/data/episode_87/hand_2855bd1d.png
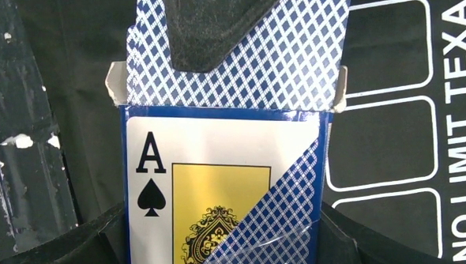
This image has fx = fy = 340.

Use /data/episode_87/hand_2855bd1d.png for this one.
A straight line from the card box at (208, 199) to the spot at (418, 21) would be 25.6 centimetres long.
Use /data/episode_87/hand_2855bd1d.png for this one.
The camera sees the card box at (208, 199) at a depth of 10.8 centimetres.
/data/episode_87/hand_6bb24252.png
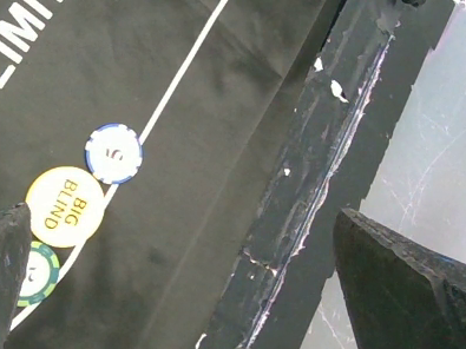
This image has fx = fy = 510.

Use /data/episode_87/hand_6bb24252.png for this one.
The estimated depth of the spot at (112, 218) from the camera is 33.5 centimetres.
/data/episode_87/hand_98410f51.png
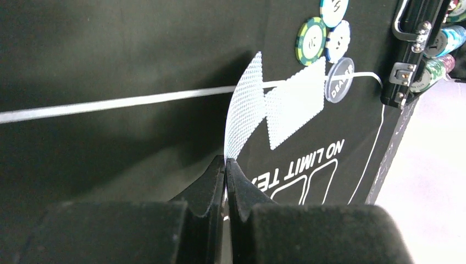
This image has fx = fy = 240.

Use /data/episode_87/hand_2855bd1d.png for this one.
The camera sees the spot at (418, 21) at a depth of 27.9 centimetres.
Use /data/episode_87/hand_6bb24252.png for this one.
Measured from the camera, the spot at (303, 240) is 44.4 centimetres away.
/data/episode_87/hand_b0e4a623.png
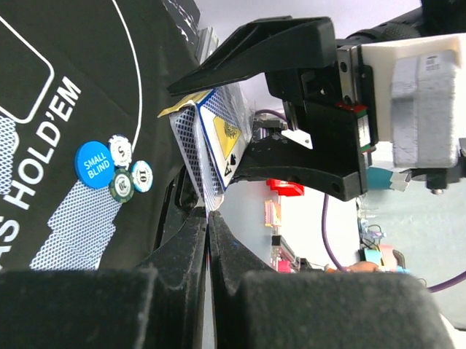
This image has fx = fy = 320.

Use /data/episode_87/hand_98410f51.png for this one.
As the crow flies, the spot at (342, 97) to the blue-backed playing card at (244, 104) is 16.6 centimetres.
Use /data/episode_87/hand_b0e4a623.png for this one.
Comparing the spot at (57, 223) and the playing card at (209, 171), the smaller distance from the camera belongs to the playing card at (209, 171).
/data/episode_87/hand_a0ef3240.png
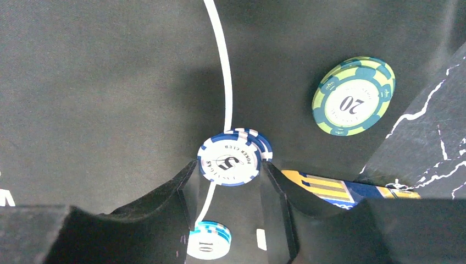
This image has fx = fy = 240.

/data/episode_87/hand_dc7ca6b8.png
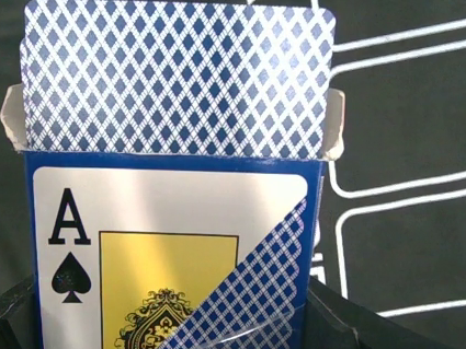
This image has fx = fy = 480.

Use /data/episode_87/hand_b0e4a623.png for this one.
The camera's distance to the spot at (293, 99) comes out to 23.9 centimetres.
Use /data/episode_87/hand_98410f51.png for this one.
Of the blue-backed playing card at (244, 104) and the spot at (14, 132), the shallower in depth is the spot at (14, 132).
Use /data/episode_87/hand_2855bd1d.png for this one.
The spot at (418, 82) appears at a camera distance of 28.4 centimetres.
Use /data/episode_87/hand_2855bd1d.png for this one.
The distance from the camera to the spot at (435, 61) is 28.2 centimetres.
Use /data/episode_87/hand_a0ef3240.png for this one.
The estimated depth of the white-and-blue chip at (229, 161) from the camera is 14.7 centimetres.
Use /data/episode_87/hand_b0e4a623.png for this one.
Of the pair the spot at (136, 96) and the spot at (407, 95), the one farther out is the spot at (136, 96).
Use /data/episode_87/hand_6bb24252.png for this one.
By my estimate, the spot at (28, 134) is 29.7 centimetres from the camera.
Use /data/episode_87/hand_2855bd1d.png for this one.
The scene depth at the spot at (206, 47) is 10.2 centimetres.
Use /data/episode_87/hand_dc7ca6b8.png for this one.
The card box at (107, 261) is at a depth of 10.4 centimetres.
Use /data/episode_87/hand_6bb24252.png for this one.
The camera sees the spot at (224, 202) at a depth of 39.1 centimetres.
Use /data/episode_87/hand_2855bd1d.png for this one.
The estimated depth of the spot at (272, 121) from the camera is 10.5 centimetres.
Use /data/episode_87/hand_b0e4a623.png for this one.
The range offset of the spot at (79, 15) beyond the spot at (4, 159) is 8.8 centimetres.
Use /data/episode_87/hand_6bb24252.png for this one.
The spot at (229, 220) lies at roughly 39.5 centimetres from the camera.
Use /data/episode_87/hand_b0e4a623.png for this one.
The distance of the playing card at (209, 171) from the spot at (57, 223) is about 17.0 centimetres.
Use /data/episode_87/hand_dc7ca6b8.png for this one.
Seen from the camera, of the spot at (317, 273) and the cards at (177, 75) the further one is the spot at (317, 273).
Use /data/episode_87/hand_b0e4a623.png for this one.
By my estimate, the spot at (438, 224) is 245.4 centimetres from the camera.
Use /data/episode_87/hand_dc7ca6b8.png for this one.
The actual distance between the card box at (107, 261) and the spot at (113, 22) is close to 5.1 centimetres.
